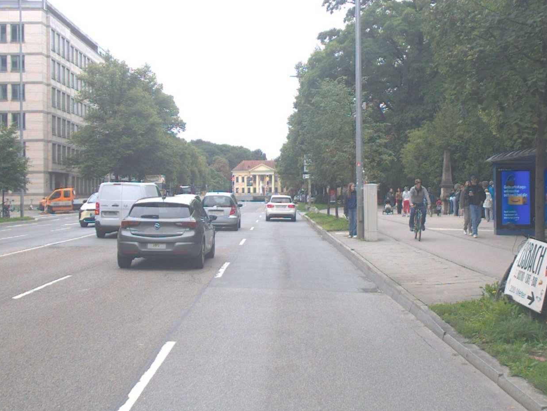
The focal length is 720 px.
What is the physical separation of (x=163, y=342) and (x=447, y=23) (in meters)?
4.63

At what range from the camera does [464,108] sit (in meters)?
8.02

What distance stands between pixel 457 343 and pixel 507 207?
16775 millimetres

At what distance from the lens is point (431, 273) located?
12642 millimetres

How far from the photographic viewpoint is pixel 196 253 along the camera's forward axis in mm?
14224

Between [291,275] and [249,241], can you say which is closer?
[291,275]

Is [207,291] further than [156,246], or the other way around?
[156,246]

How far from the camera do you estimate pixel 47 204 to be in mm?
67083

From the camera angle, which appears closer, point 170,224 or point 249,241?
point 170,224

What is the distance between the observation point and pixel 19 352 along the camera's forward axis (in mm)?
6931

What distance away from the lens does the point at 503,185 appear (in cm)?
2319

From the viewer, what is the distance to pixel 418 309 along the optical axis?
987 centimetres

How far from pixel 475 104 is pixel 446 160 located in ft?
135

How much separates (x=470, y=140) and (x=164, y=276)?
123ft

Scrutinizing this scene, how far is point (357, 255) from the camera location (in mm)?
17017

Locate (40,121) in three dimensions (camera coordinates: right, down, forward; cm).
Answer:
(-2554, -882, 7931)

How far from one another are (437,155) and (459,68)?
42.5 metres

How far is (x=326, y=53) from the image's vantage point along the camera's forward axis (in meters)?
65.8

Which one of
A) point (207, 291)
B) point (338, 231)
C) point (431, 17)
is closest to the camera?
point (431, 17)

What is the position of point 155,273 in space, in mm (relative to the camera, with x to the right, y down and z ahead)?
(-2232, 1223, 13627)

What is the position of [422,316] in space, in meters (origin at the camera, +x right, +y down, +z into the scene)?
(1.96, 1.39, 9.34)

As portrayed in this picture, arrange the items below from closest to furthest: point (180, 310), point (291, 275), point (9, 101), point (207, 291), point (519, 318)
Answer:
1. point (519, 318)
2. point (180, 310)
3. point (207, 291)
4. point (291, 275)
5. point (9, 101)

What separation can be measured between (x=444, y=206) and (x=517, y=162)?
25.1m
